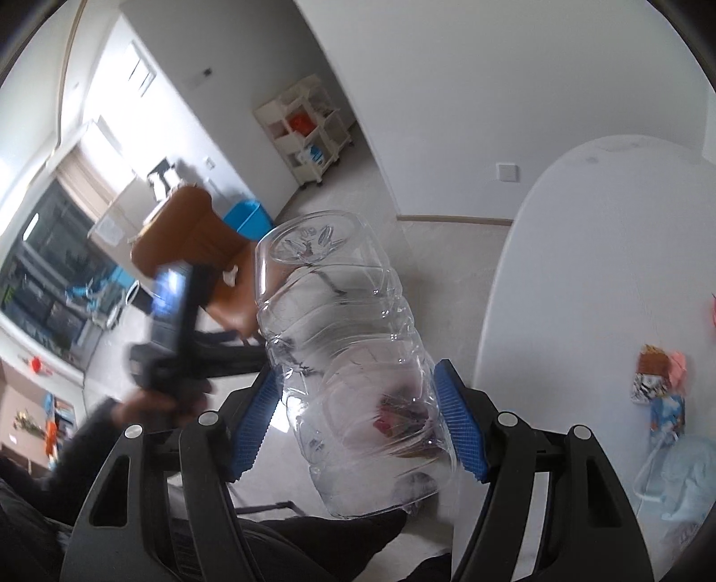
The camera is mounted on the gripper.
Query: Locate the white table with one point. (Use "can't see it" if it's out of view.)
Result: x=559, y=233
Query: what is distance of pixel x=575, y=310 to the camera
Reply in plain English.
Result: 24.3 cm or so.
